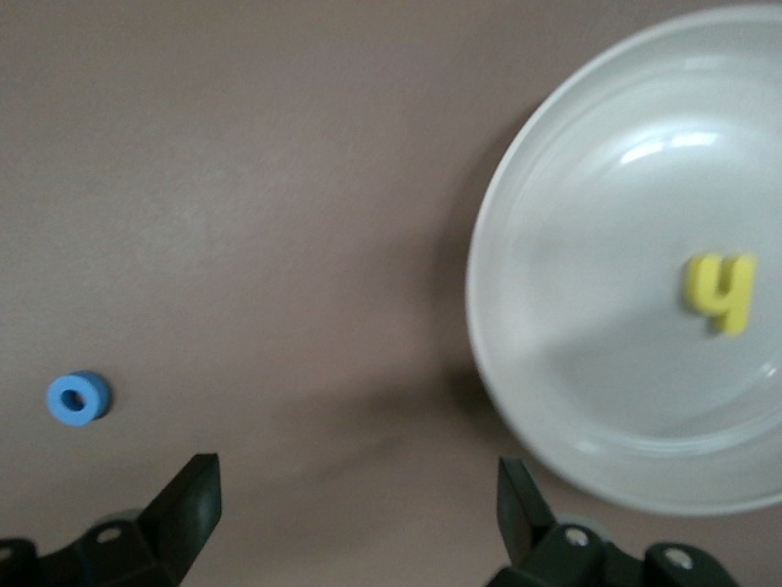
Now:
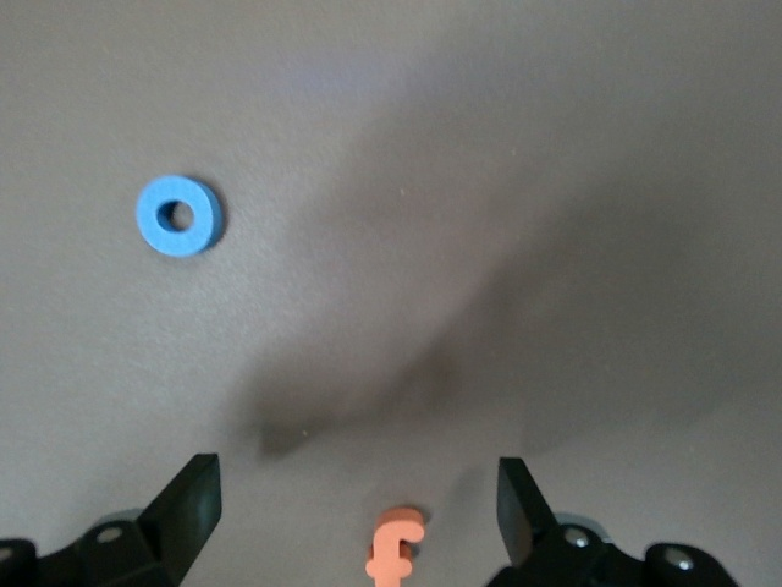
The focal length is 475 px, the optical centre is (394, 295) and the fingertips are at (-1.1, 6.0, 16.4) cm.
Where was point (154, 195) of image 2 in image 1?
[57, 388]
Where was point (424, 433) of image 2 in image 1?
out of view
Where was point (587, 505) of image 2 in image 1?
out of view
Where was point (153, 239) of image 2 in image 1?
[57, 415]
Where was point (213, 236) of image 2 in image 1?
[100, 410]
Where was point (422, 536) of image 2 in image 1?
out of view
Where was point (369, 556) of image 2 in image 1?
out of view
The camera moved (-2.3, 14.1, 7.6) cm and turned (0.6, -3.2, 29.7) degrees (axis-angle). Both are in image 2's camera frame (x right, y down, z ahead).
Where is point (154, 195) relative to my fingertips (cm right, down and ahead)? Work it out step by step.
In image 1: (57, 388)
Lens distortion: small
With the camera's turn undone = (57, 388) rotated by (-0.6, 3.2, -29.7) degrees = (181, 534)
Parallax in y = 534 - 195 = 339 px
Pixels from centre = 534 - 295 = 239 px
Depth = (focal length · move down - pixels from centre · move ahead) / parallax = (475 · 14.1 - 239 · 7.6) / 339 = (6697.5 - 1816.4) / 339 = 4881.1 / 339 = 14.4 cm
Right of the camera = (x - centre x) · depth / focal length = (154 - 394) · 14.4 / 475 = -7.3 cm
Down from the camera = (y - centre y) · depth / focal length = (195 - 295) · 14.4 / 475 = -3.0 cm
From the fingertips = (right, down, depth) - fingertips = (-7.3, -3.0, 14.4) - (-1.1, 6.0, 16.4) = (-6.2, -9.0, -2.0) cm
Between the fingers? no
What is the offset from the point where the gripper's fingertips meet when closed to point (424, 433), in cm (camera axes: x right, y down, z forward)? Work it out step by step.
In image 1: out of view, so can't triangulate
Depth by eye ≈ 16.9 cm
Right of the camera = (x - centre x) · depth / focal length = (424 - 394) · 16.9 / 475 = 1.1 cm
Down from the camera = (y - centre y) · depth / focal length = (433 - 295) · 16.9 / 475 = 4.9 cm
From the fingertips = (right, down, depth) - fingertips = (1.1, 4.9, 16.9) - (-1.1, 6.0, 16.4) = (2.2, -1.1, 0.5) cm
Between the fingers? maybe
